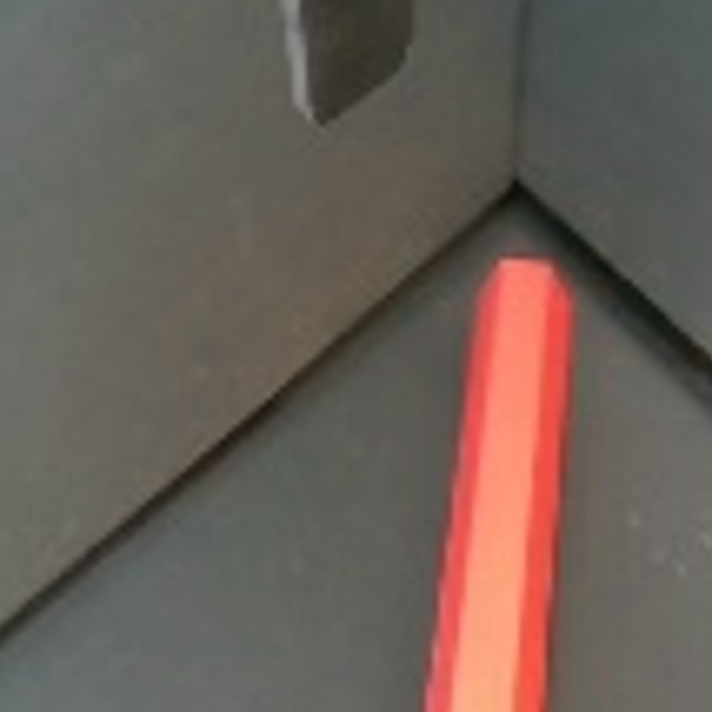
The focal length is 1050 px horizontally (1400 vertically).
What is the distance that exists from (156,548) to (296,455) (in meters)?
0.052

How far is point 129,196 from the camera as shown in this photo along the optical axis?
351mm

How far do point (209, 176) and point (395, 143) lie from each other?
71 mm

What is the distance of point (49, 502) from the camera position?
0.339m

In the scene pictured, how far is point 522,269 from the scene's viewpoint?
357 mm

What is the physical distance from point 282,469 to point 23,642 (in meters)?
0.092

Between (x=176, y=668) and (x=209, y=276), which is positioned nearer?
(x=176, y=668)

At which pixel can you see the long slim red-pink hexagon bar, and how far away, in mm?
[495,555], 300 mm

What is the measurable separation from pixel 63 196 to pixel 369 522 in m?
0.123

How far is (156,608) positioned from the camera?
0.338 metres

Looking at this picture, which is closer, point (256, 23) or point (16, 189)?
point (16, 189)

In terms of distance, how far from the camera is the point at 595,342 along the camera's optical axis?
14.82 inches

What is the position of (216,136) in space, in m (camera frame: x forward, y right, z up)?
(0.362, -0.045, 0.054)

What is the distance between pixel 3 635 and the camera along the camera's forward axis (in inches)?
13.33

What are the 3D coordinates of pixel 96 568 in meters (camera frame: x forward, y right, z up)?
(0.348, -0.083, -0.053)

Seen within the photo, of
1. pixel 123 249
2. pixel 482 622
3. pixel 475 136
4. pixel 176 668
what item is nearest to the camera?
pixel 482 622

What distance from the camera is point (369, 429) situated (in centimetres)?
36.7

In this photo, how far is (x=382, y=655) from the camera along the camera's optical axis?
0.321 meters
